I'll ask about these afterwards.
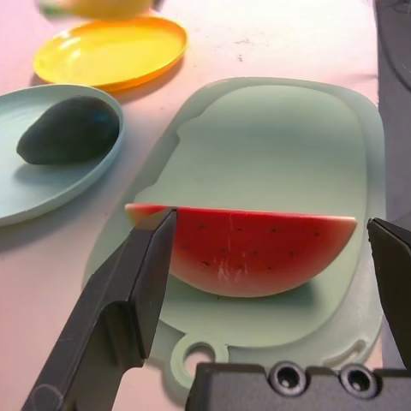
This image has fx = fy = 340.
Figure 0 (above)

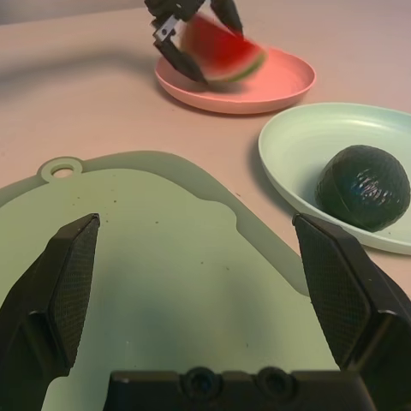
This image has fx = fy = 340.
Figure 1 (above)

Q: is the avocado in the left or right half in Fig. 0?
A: left
